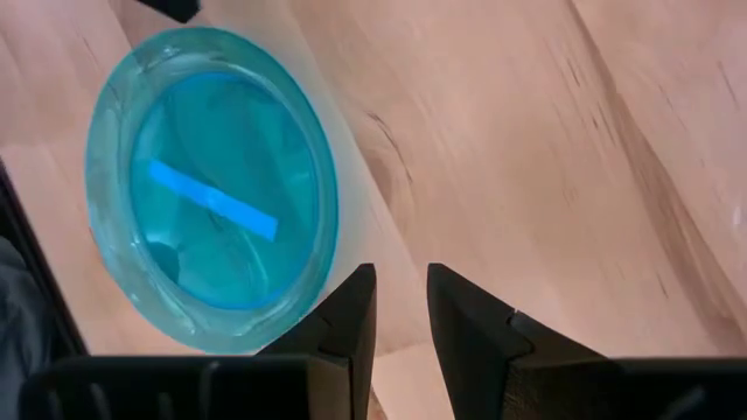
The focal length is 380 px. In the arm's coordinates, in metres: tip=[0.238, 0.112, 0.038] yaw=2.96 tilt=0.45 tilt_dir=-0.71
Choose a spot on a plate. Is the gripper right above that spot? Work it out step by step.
Plate: at (210, 187)
Going straight down, the gripper lands at: (441, 244)
Error right in the image: about -0.117 m
Error up in the image: about 0.020 m
Image right, in the arm's axes = (cos(yaw), sin(yaw)) = (cos(2.96), sin(2.96)) = (-0.984, 0.181)
Image up, in the arm's axes = (-sin(yaw), cos(yaw)) = (-0.181, -0.984)
Move = error right * image right + error up * image up = -0.117 * (-0.984, 0.181) + 0.020 * (-0.181, -0.984) = (0.112, -0.041) m
New position = tip + move = (0.238, 0.112) + (0.112, -0.041) = (0.350, 0.071) m
Length of the move = sqrt(0.112^2 + (-0.041)^2) = 0.119 m
Lined up (within 0.02 m)? 0.119 >= 0.02, so no
